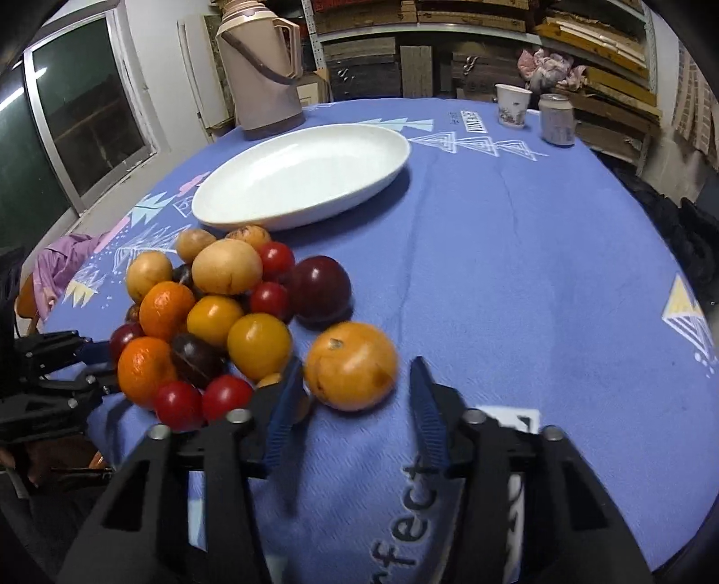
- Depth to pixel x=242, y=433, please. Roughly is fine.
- approximately 7 cm
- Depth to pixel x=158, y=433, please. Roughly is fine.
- approximately 6 cm
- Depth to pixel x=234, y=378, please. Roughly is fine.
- approximately 13 cm
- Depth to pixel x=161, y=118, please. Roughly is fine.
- approximately 98 cm
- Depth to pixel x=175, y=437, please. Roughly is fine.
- approximately 7 cm
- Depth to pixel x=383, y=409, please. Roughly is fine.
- approximately 13 cm
